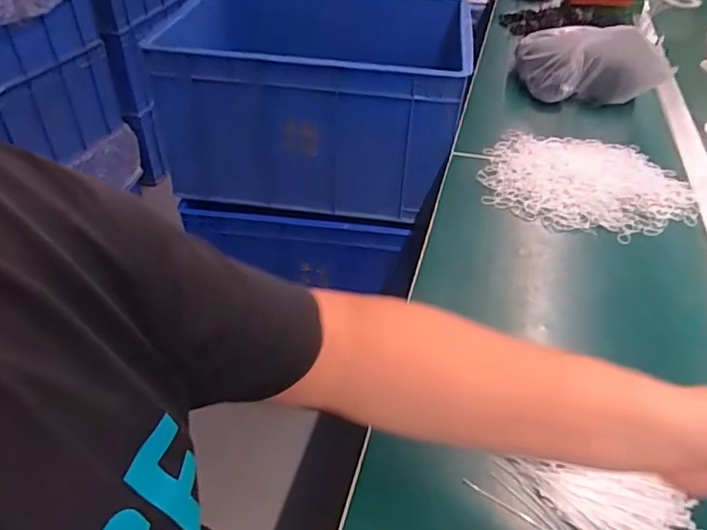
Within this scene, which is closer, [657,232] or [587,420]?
[587,420]

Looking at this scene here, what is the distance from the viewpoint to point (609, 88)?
3.380 ft

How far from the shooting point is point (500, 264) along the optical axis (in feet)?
2.24

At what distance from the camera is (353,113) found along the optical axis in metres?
0.94

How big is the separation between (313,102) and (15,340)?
79.3 cm

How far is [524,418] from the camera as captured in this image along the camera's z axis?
1.151 ft

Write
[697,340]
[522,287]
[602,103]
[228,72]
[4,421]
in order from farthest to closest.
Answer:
[602,103] > [228,72] > [522,287] > [697,340] > [4,421]

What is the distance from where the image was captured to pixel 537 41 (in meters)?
1.14

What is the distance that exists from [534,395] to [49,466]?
0.874ft

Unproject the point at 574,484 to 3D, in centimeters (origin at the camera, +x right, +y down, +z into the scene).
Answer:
(17.7, 17.6, 44.4)

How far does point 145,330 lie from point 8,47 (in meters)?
1.51

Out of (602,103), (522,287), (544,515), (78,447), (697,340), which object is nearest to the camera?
(78,447)

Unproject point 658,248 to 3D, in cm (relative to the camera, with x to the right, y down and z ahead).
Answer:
(37.9, -2.0, 70.9)

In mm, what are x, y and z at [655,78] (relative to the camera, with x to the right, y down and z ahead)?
(507, -312, 976)

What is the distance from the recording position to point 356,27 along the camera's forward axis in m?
1.29

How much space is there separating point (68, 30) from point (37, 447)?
5.752ft

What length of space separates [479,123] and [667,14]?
0.93 metres

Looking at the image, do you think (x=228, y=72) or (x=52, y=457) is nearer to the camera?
(x=52, y=457)

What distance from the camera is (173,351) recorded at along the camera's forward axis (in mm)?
279

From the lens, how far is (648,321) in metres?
0.59

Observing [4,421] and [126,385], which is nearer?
[4,421]

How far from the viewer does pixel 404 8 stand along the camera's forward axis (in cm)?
122.2

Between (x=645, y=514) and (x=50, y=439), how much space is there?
41.8 cm
